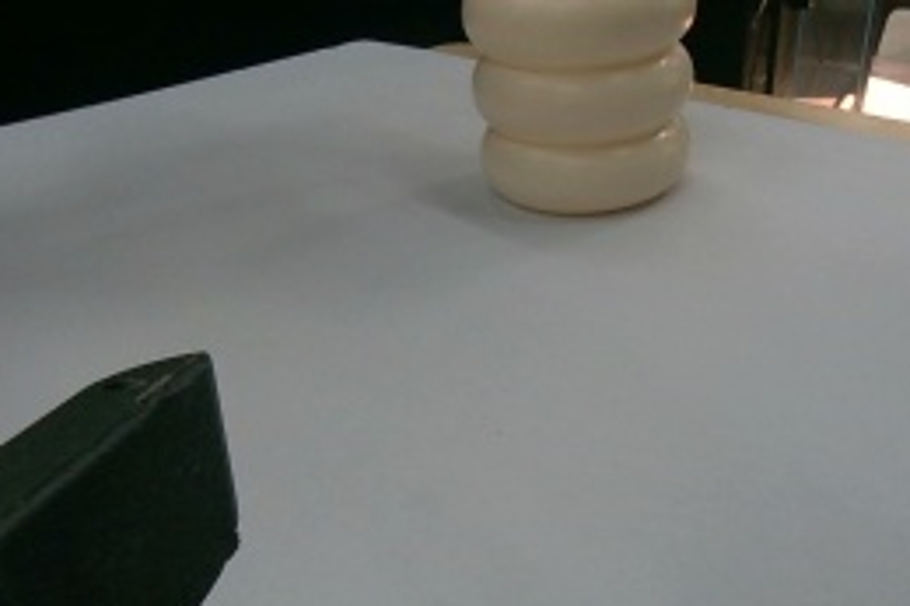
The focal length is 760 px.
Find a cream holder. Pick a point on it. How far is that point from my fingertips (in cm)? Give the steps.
Where the fingertips would meet: pixel (612, 436), depth ≈ 11.2 cm
Cream holder: pixel (582, 85), depth ≈ 31.8 cm
Ahead = object depth - fingertip depth = 31.8 - 11.2 = 20.6 cm
Right of the fingertips ≈ 0.4 cm
Down from the fingertips ≈ -13.4 cm
Total distance = √(ahead² + right² + down²) = √(20.6² + 0.4² + (-13.4)²) = 24.6 cm
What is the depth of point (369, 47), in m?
0.680
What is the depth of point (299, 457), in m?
0.229
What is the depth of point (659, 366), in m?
0.255
